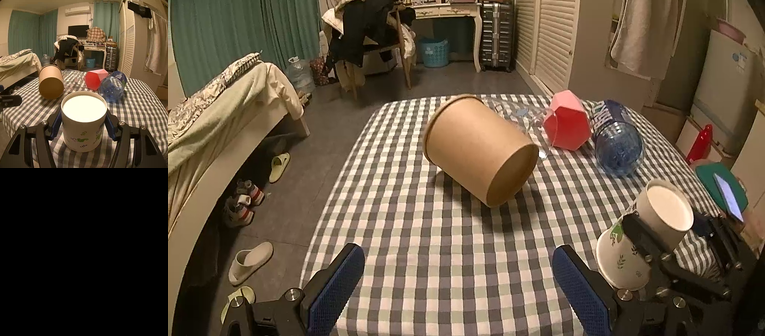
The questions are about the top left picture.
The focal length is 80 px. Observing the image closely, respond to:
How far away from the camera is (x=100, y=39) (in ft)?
6.92

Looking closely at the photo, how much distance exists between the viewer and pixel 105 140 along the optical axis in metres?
0.11

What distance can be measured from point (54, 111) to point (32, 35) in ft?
12.02

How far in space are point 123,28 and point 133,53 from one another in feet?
3.94

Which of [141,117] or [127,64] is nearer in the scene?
[141,117]

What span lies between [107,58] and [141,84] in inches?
75.77

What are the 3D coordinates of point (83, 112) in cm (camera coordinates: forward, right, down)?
(8.3, 0.0, 3.1)

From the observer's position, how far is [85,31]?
7.314 ft

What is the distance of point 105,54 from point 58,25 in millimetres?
2216

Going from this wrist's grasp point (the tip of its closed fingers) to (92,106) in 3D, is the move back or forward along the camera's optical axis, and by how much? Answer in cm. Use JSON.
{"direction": "back", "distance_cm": 3.6}

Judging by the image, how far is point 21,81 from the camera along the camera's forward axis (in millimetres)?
1371

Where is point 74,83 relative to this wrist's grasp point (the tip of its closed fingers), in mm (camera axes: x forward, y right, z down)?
(193, -36, -43)

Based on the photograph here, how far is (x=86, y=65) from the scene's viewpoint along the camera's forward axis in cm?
254.2

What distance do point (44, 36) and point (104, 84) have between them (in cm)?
375.6

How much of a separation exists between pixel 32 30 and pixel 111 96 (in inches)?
148.00

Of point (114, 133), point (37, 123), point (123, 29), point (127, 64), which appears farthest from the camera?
point (123, 29)

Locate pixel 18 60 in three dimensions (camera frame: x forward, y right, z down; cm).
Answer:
(88.4, -101.0, -37.8)

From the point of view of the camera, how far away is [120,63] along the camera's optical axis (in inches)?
73.48

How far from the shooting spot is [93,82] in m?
0.27

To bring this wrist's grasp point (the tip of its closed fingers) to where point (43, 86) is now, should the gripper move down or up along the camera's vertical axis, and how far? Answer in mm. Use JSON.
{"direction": "up", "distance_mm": 35}

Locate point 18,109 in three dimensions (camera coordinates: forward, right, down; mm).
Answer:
(164, -188, 73)

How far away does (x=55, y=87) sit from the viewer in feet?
0.69

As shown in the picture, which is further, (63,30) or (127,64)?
(63,30)

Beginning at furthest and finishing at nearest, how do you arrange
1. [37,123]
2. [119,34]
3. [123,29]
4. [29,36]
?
[29,36], [119,34], [123,29], [37,123]

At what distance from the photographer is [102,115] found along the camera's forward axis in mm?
80

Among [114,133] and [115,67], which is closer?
[114,133]

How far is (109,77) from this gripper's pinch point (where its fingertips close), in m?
0.12
